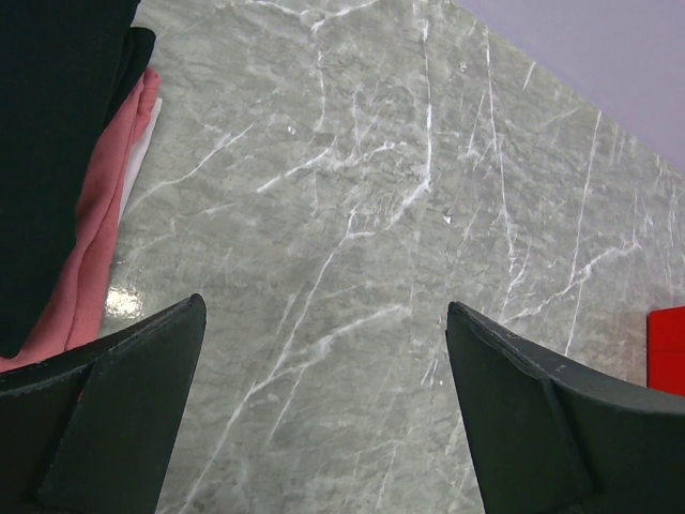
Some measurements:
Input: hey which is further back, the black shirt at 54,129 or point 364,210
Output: point 364,210
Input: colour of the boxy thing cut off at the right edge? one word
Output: Red
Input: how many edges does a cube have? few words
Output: 12 edges
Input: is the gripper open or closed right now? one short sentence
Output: The gripper is open.
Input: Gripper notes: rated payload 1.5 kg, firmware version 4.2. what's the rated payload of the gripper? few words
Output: 1.5 kg
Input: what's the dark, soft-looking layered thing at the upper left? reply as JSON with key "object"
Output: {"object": "folded cloth"}
